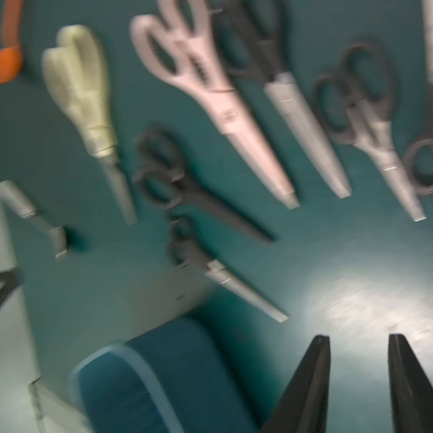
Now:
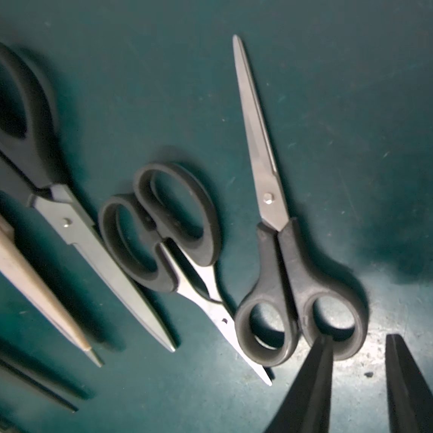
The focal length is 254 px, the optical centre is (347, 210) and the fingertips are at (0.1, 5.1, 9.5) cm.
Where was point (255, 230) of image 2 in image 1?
[429, 85]
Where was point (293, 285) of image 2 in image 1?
out of view
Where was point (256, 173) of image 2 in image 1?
[432, 39]
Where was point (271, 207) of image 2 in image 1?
out of view
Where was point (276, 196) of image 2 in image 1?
out of view
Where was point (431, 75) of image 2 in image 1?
out of view
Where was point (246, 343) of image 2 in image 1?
[408, 178]
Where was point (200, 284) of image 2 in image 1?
[376, 138]
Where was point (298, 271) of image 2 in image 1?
out of view
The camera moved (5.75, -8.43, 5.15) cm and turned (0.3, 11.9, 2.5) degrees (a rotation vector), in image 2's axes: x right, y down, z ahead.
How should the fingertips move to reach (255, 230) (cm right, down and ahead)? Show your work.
In image 1: (429, 85)
Lens distortion: small, but non-square pixels can throw off triangulation
Depth by eye ≈ 11.9 cm
Right of the camera = (x − centre x) × depth / focal length = (255 − 347) × 11.9 / 254 = -4.3 cm
Down from the camera = (y − centre y) × depth / focal length = (230 − 210) × 11.9 / 254 = 0.9 cm
Offset = (right, down, depth) − fingertips = (-4.3, 0.9, 11.9) − (0.1, 5.1, 9.5) = (-4.4, -4.2, 2.4) cm
Is that point where the fingertips would close? no
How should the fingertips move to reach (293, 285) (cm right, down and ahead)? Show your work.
In image 1: out of view, so can't triangulate
Depth by eye ≈ 12.1 cm
Right of the camera ≈ -2.6 cm
Down from the camera ≈ 3.4 cm
Offset = (right, down, depth) − fingertips = (-2.6, 3.4, 12.1) − (0.1, 5.1, 9.5) = (-2.7, -1.7, 2.6) cm
Is that point where the fingertips would close? no
